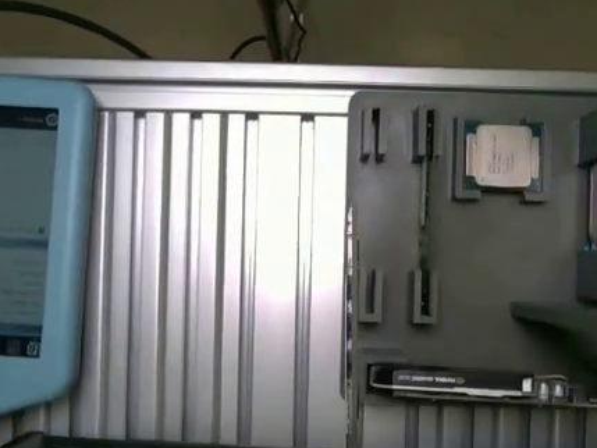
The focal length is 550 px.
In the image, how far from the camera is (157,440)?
0.365 metres

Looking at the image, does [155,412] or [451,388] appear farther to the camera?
[155,412]

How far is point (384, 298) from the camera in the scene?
37.0 cm

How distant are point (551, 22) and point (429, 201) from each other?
3.741 feet

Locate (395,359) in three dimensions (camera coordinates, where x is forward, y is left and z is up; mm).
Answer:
(335, -61, -85)

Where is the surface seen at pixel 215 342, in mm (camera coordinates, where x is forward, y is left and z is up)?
(383, 59, -84)

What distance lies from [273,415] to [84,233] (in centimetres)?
17.8

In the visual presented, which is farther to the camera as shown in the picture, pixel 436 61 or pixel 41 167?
pixel 436 61

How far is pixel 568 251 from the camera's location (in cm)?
37.3

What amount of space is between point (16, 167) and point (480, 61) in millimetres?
1155

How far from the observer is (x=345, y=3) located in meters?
1.308

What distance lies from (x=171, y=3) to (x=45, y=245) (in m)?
1.100

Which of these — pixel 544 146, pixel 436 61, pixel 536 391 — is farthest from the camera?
pixel 436 61

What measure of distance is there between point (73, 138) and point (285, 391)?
22.2 cm

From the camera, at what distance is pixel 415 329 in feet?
1.204

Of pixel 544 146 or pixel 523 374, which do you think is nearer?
pixel 523 374

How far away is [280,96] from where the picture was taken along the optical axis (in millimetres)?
398

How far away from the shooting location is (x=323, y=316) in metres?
0.383

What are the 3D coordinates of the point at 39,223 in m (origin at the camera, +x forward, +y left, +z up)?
(0.360, 0.169, 0.000)

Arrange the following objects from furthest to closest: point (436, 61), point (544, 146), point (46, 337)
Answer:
point (436, 61)
point (544, 146)
point (46, 337)

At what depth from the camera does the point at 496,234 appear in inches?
14.76

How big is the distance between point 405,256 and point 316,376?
4.10 inches

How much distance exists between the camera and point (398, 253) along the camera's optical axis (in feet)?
1.225
